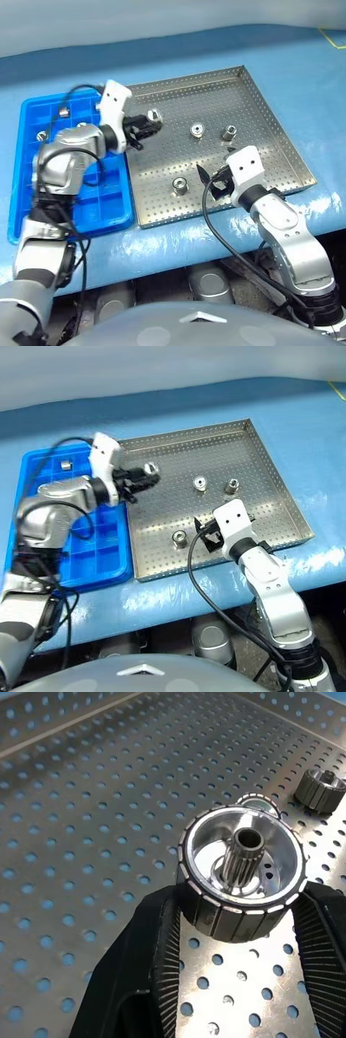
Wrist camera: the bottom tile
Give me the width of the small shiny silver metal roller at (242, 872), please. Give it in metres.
0.038

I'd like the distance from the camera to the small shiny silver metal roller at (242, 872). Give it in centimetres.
9.2

